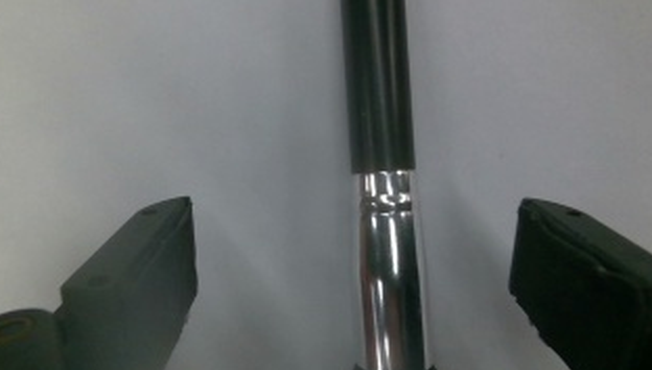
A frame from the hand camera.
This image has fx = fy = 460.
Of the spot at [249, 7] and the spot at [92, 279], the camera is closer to the spot at [92, 279].
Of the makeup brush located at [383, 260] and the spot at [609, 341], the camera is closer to the spot at [609, 341].
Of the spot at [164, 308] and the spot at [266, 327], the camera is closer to the spot at [164, 308].
